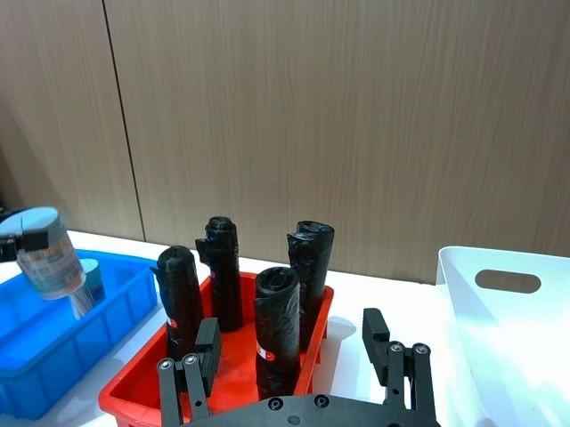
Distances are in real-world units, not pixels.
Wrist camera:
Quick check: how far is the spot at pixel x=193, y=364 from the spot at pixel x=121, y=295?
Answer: 381 mm
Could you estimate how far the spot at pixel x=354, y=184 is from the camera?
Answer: 580 mm
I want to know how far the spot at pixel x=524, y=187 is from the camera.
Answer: 503 mm
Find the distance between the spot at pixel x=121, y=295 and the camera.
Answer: 465 mm
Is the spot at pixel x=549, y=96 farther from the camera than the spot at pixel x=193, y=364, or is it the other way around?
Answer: The spot at pixel x=549, y=96
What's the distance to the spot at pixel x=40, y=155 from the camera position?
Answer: 767 mm
